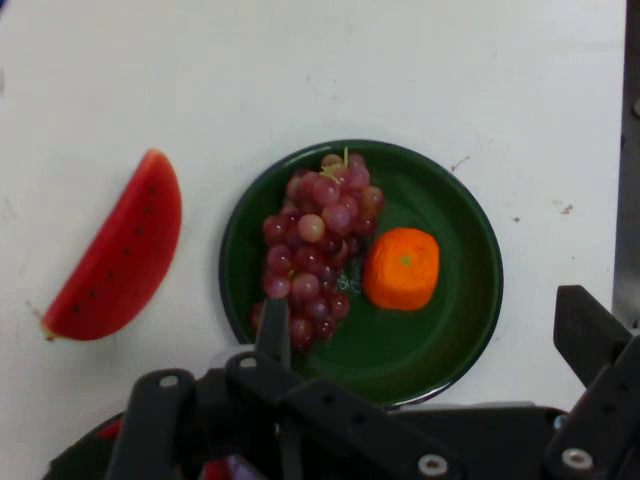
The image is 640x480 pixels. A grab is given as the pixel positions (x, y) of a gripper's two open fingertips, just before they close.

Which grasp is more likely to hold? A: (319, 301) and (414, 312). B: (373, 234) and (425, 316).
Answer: B

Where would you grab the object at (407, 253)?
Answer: [[351, 268], [444, 276]]

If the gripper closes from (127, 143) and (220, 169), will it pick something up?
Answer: No

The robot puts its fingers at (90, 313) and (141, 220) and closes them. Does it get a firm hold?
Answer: No

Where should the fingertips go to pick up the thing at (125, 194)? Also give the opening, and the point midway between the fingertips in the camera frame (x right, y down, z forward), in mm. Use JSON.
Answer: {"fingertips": [[80, 228], [163, 287]], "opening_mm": 78, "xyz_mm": [-146, 14, 447]}

